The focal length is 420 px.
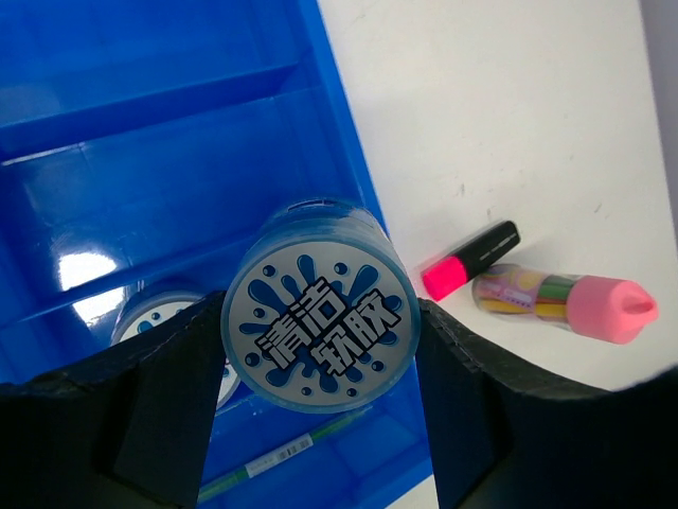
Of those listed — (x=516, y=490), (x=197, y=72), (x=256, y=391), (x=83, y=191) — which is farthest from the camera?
(x=197, y=72)

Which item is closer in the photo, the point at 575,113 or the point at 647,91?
the point at 575,113

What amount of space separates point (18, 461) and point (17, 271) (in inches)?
8.60

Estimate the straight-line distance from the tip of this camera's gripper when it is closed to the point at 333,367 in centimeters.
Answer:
2.4

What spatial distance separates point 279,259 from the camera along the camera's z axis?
0.124 meters

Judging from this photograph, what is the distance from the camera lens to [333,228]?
0.128 metres

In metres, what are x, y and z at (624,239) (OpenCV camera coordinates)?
(0.312, -0.021, 0.449)

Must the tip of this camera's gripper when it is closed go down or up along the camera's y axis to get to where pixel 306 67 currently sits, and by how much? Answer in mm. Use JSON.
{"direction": "up", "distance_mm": 121}

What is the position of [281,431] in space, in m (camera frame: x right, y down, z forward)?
(-0.041, 0.124, 0.297)

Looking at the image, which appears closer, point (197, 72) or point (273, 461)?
point (197, 72)

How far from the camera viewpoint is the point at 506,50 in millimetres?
371

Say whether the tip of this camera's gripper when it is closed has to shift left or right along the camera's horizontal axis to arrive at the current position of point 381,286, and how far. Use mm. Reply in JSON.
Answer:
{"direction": "right", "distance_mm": 19}

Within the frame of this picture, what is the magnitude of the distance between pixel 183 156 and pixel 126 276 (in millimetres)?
82

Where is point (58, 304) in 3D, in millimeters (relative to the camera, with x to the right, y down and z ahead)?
(-135, 22, 199)

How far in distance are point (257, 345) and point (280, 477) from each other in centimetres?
18.8

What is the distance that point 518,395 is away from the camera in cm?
6.2

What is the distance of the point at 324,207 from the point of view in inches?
5.98

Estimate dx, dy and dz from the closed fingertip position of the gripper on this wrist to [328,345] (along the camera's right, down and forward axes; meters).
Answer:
(0.003, 0.011, -0.016)

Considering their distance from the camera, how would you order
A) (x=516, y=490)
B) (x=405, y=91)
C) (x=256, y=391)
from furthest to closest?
1. (x=405, y=91)
2. (x=256, y=391)
3. (x=516, y=490)

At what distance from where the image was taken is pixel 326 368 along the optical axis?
136 millimetres

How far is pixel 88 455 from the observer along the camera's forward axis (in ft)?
0.212

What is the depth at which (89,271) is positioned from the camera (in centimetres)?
24.5

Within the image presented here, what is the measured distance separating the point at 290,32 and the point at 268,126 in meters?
0.069

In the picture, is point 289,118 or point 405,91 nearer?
point 289,118

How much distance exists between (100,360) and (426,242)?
0.288 meters

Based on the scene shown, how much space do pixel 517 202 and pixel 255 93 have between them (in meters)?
0.255

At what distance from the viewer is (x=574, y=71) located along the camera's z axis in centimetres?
40.7
